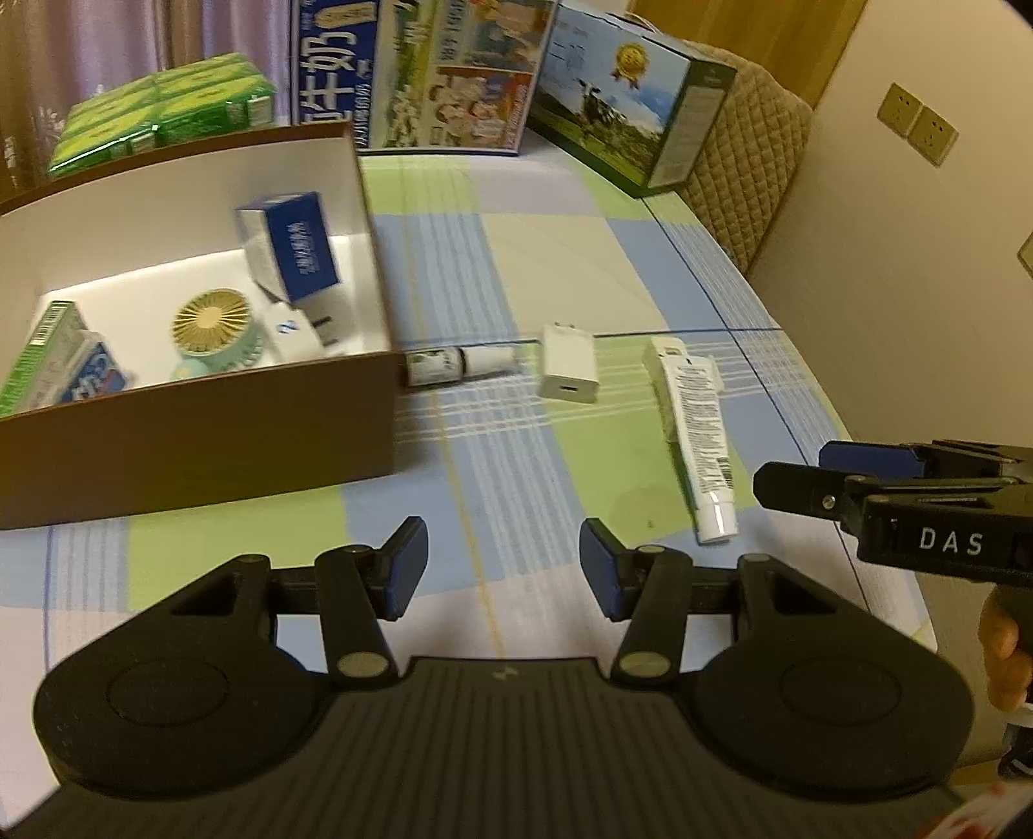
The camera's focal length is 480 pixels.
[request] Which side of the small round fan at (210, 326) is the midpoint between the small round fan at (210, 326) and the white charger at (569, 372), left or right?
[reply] Right.
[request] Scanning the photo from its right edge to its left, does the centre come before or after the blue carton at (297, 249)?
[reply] Before.
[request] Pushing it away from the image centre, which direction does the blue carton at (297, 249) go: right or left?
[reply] Left.
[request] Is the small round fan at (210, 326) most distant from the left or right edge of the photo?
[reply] Right.
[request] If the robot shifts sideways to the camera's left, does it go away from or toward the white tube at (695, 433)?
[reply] Away from.
